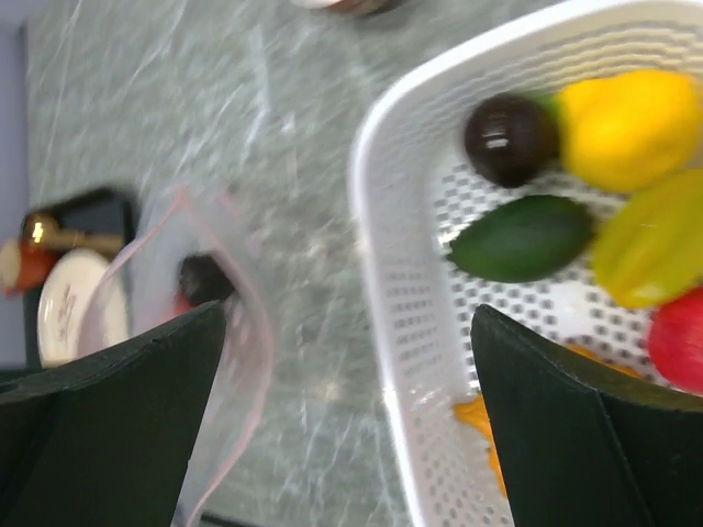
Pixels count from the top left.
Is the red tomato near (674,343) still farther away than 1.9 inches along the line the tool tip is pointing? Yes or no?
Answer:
No
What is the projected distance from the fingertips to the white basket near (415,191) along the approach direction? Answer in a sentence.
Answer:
Counting only the direction the gripper points, the white basket is ahead of the jaw tips by 7.6 inches.
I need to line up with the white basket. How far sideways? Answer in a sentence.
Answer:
The horizontal offset in the image from the tool tip to the white basket is 2.0 inches right.
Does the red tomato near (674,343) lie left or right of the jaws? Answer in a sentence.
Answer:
To reach the red tomato near (674,343), the hand has to go right.
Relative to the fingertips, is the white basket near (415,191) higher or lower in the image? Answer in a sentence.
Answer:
In the image, the white basket near (415,191) appears higher than the fingertips.
